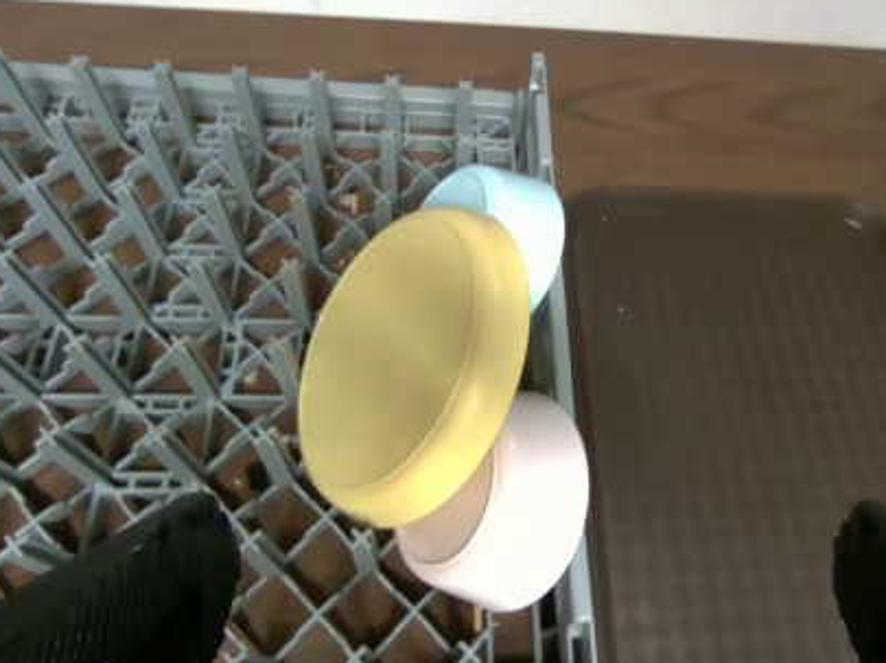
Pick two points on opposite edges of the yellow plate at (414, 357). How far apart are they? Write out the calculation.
Real span: about 16.5 cm
Edges: (356, 515), (472, 212)
Span in pixels = sqrt((472 - 356)^2 + (515 - 212)^2) = 324 px
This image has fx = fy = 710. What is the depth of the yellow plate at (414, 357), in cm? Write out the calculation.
Distance = focal length * real span / span in pixels = 710 * 16.5 / 324 = 36.2 cm
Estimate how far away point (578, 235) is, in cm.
57.2
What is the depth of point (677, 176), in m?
0.626
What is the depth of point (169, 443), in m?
0.434
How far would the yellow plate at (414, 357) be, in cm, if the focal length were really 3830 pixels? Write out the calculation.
Distance = focal length * real span / span in pixels = 3830 * 16.5 / 324 = 195.0 cm
